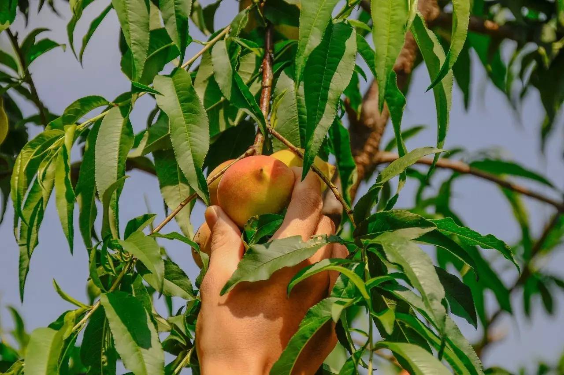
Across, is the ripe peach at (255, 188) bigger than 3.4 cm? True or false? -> True.
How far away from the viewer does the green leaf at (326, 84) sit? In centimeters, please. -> 73 cm.
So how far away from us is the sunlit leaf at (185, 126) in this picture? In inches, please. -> 30 in.
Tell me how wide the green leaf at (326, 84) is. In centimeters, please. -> 3 cm.
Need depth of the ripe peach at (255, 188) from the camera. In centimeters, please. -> 80 cm.
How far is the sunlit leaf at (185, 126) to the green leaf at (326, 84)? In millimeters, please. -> 113 mm.
